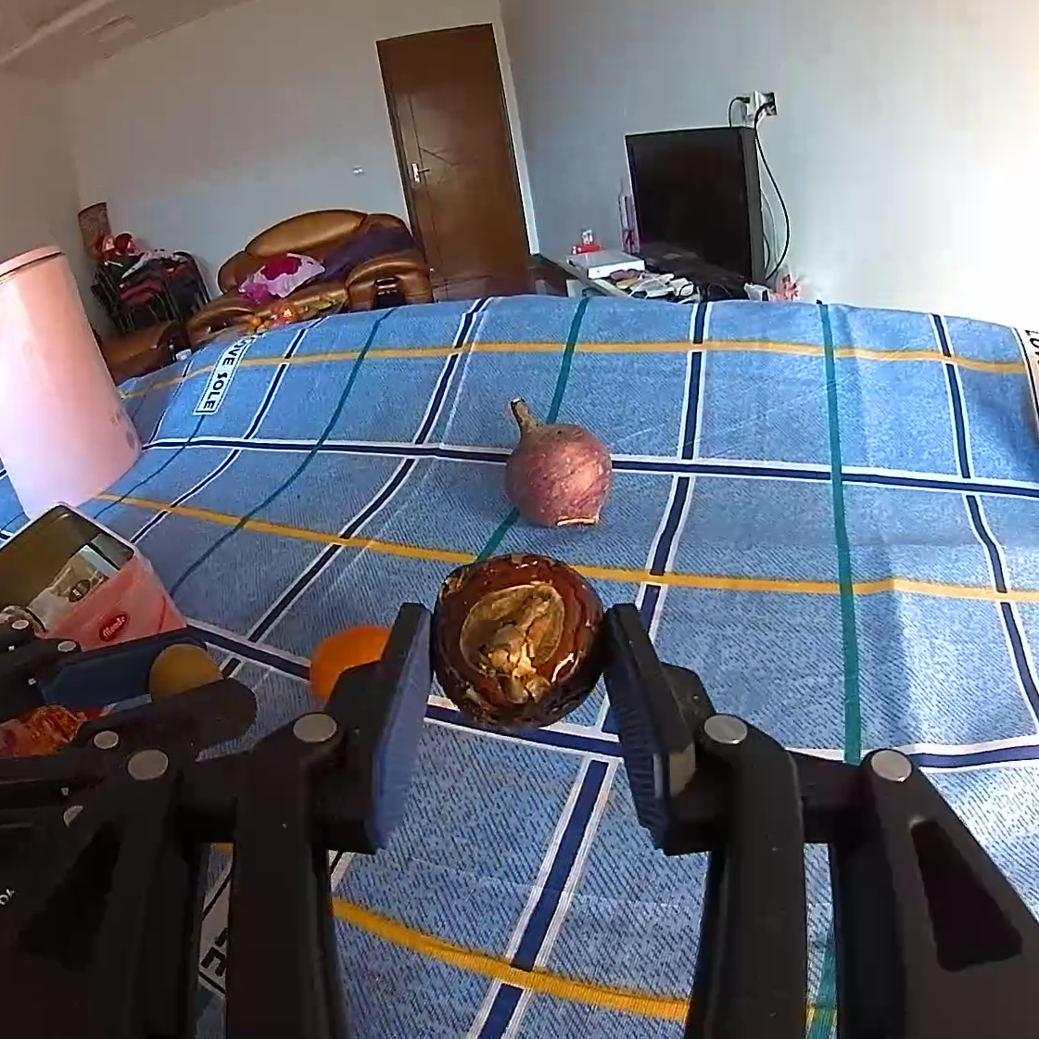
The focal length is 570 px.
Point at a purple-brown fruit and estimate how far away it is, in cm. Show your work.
Position in the image: (514, 630)
Edges: (517, 554), (517, 728)
Size in pixels = 728 - 554 = 174 px
Physical size: about 3.5 cm
Distance = focal length * physical size / size in pixels = 570 * 3.5 / 174 = 11.5 cm
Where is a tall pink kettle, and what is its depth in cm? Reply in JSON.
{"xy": [56, 417], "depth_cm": 35.2}
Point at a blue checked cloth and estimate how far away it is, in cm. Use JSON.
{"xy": [843, 526], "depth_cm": 22.3}
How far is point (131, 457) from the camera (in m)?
0.424
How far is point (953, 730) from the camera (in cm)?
12.6
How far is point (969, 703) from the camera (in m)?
0.133
